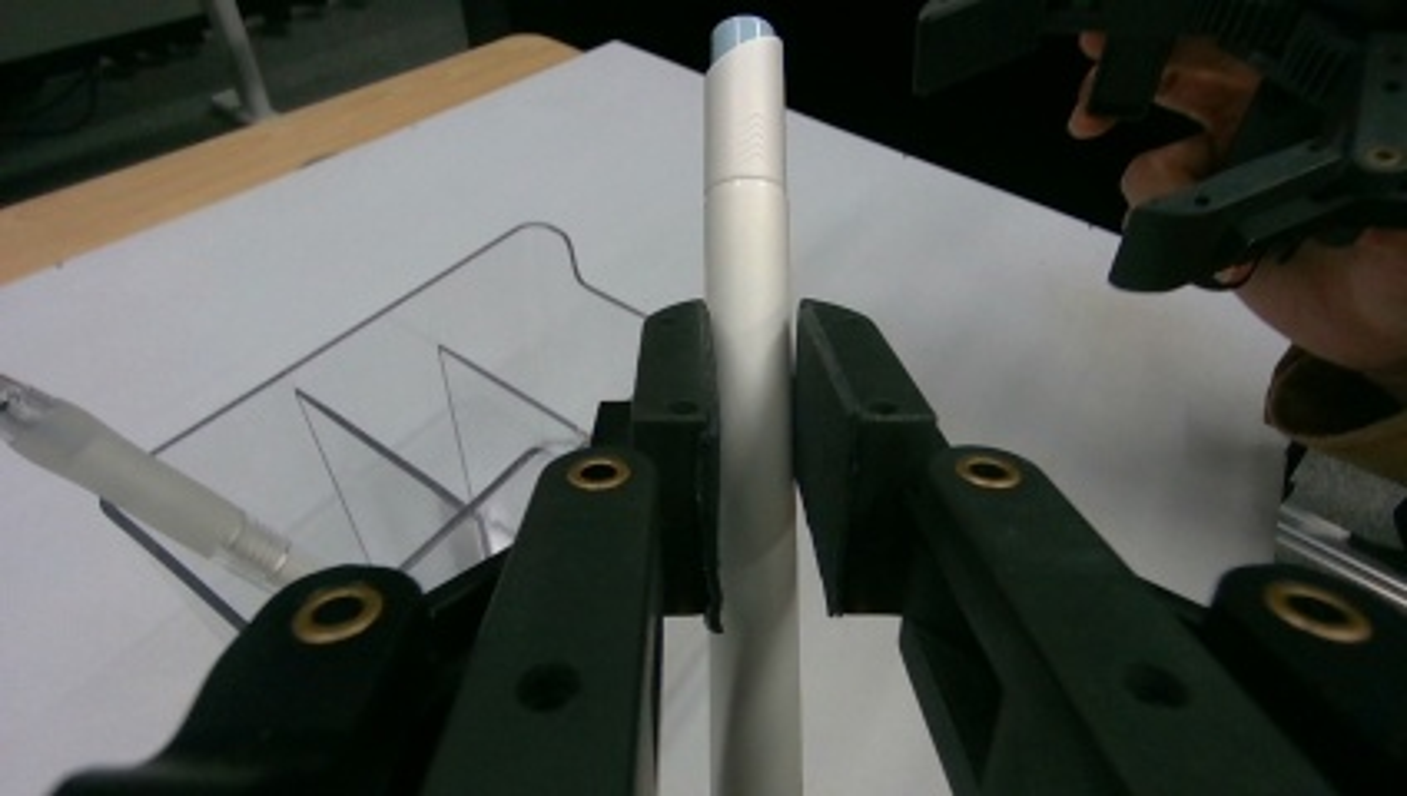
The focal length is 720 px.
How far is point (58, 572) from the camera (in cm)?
23.1
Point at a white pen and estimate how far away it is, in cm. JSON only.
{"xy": [54, 436], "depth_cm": 12.6}
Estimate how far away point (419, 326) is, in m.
0.196
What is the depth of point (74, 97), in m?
1.639
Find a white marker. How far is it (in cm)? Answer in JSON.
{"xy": [754, 655], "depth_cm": 8.8}
